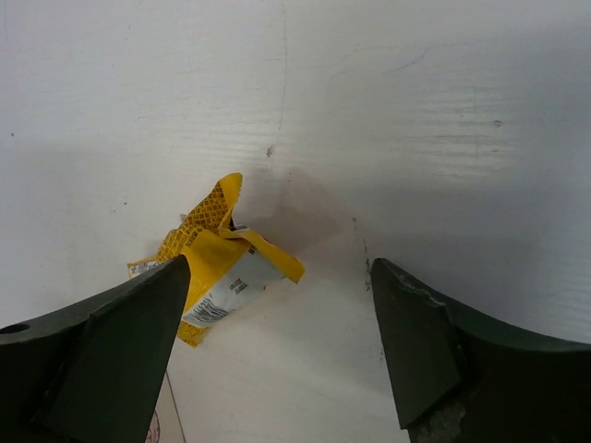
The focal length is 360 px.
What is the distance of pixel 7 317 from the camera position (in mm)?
415

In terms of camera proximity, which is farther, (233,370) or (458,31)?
(233,370)

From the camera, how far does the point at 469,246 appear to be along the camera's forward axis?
0.128 metres

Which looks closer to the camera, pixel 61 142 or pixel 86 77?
pixel 86 77

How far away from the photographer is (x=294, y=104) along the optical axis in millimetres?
152

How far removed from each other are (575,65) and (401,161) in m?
0.056

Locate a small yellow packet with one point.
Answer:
(211, 262)

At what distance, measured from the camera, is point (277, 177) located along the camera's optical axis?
16.6 centimetres

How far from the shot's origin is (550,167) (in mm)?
110

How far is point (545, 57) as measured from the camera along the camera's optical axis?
10.5 centimetres

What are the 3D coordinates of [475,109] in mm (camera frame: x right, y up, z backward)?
(59, 38, -117)

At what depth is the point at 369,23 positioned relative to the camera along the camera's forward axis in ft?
0.422

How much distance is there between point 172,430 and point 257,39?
0.258 metres

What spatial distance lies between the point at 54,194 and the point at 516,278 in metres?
0.315

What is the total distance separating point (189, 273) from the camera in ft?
0.479

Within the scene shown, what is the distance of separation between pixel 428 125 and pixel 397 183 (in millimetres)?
23

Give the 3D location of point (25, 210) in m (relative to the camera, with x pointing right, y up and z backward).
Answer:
(-0.244, 0.015, -0.322)

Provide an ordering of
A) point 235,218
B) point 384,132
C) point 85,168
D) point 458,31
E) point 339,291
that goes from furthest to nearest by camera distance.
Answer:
1. point 85,168
2. point 235,218
3. point 339,291
4. point 384,132
5. point 458,31
